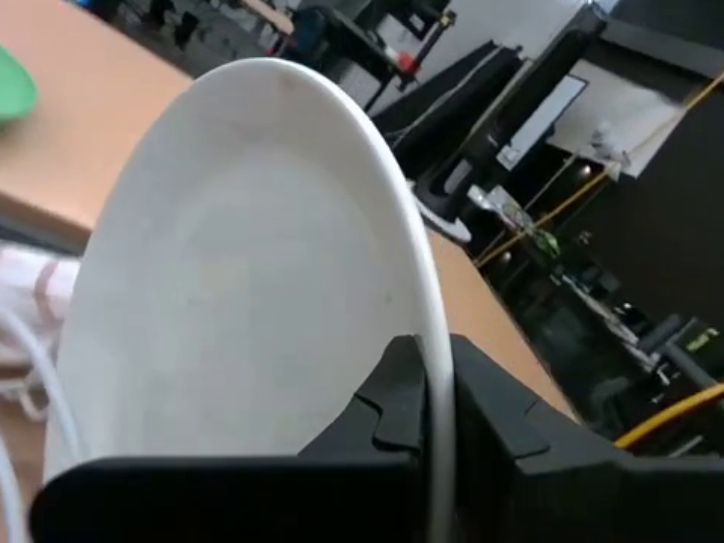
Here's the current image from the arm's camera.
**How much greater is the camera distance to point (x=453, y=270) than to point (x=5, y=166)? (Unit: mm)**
1018 mm

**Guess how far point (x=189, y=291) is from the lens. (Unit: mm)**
200 mm

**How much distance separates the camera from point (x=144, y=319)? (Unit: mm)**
206 mm

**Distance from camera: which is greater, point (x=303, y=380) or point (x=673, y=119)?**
point (x=673, y=119)

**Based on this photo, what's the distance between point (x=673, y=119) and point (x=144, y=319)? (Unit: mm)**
3313 mm

